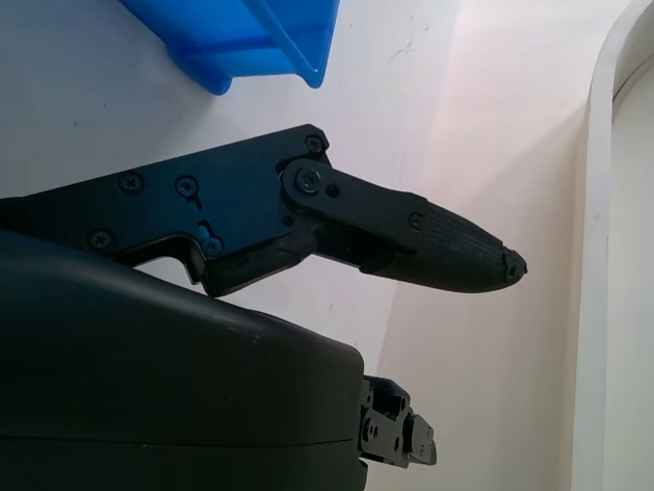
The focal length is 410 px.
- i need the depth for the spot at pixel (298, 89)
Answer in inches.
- About 12.7 inches.
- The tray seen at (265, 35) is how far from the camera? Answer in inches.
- About 7.5 inches.
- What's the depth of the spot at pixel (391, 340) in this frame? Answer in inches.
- About 20.9 inches.
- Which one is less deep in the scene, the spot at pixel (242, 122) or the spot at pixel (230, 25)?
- The spot at pixel (230, 25).
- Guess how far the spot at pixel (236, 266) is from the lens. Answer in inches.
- About 3.2 inches.
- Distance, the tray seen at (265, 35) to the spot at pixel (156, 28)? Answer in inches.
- About 2.5 inches.
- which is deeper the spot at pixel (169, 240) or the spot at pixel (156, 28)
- The spot at pixel (156, 28).
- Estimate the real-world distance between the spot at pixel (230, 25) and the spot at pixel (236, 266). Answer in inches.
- About 6.1 inches.
